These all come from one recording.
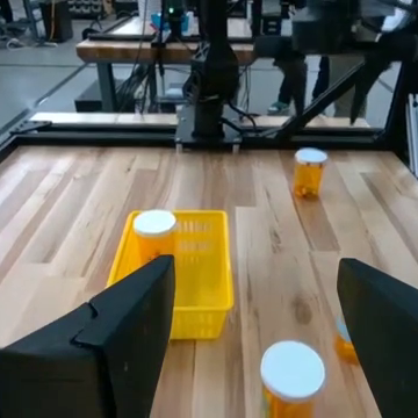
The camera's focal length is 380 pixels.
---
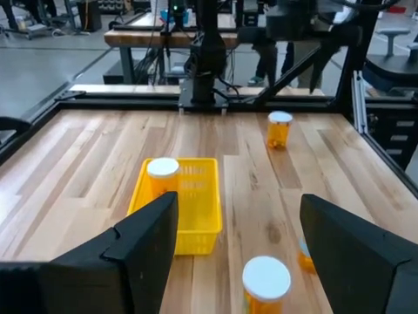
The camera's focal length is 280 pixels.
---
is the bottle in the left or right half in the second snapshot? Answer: Right.
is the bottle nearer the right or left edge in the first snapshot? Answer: Right.
